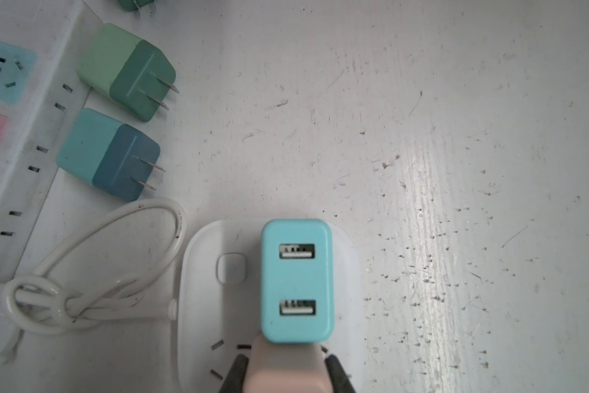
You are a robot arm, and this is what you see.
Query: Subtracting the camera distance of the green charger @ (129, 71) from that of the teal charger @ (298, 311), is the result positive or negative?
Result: negative
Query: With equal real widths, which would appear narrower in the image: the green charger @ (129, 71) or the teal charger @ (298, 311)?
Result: the green charger
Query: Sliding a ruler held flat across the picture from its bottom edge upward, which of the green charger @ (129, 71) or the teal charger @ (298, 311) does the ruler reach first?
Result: the teal charger
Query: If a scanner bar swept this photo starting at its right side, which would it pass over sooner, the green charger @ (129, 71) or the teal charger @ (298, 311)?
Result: the teal charger
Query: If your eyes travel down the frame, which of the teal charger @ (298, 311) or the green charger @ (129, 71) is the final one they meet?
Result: the teal charger
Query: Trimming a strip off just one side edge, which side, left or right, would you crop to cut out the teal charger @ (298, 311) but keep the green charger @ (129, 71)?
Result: right
